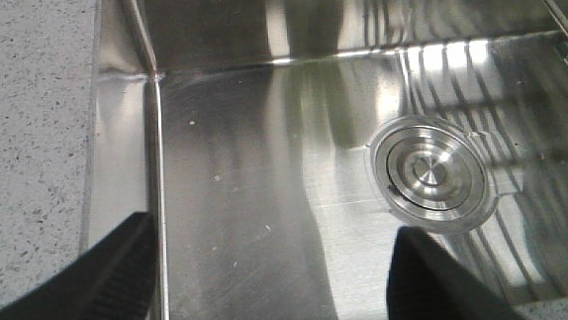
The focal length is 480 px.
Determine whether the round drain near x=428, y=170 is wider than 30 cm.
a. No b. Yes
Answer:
a
